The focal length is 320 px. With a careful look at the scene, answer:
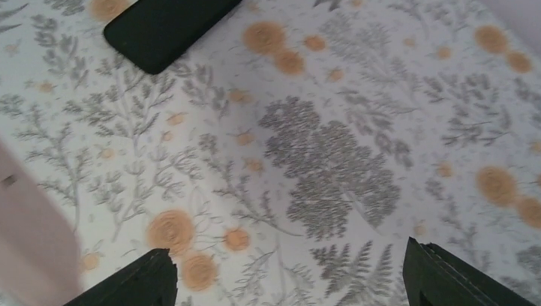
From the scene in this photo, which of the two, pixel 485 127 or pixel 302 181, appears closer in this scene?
pixel 302 181

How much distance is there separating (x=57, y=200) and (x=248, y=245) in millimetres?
169

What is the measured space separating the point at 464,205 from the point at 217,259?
0.757 ft

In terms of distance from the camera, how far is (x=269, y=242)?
0.277m

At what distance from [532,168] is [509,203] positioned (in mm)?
49

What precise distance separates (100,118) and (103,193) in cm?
7.4

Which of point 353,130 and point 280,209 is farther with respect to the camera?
point 353,130

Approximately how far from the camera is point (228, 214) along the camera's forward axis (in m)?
0.284

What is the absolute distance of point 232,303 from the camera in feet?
0.853

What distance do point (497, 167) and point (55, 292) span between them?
355mm

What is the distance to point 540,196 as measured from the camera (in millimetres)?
294

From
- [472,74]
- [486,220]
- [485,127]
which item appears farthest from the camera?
[472,74]

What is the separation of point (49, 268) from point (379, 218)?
0.805ft

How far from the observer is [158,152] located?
30.3 centimetres

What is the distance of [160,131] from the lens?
31.0 centimetres

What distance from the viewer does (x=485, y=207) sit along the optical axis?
11.42 inches

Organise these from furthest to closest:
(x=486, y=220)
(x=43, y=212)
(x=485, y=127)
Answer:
(x=485, y=127)
(x=486, y=220)
(x=43, y=212)

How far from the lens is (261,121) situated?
12.44 inches

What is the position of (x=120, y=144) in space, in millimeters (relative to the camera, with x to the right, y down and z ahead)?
(-138, -8, 305)

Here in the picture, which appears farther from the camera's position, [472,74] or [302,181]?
[472,74]

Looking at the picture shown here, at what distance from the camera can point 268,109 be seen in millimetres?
321

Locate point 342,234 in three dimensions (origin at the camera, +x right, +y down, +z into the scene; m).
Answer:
(0.063, 0.071, 0.280)

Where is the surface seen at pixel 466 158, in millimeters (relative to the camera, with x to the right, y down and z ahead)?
(194, 6, 307)
